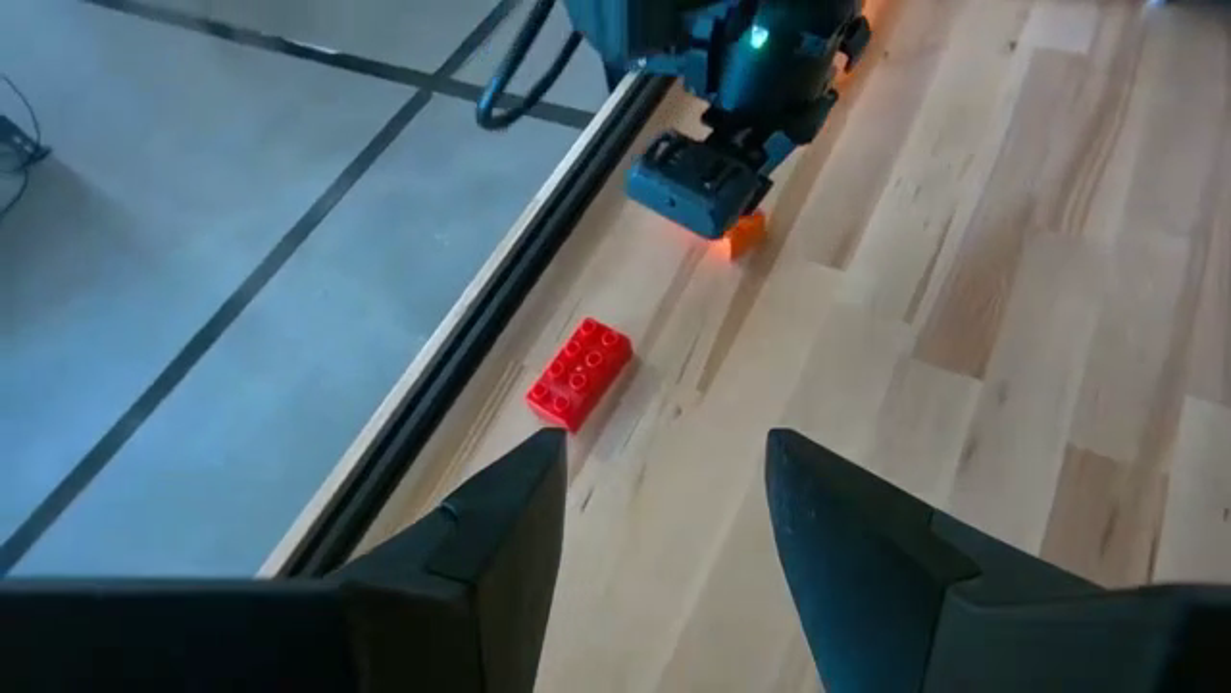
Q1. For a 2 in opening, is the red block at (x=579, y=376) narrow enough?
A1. Yes

